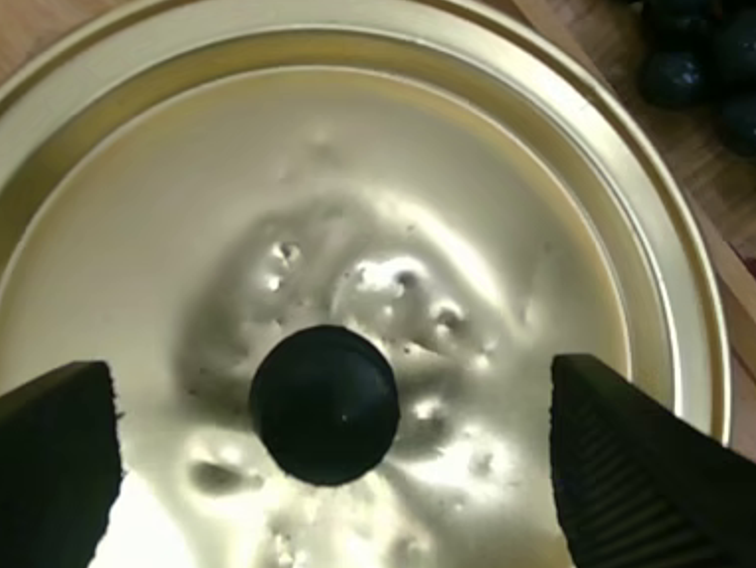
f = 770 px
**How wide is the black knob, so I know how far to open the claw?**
2.6 centimetres

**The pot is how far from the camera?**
15.6 centimetres

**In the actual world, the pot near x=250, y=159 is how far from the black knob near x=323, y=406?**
5.2 centimetres

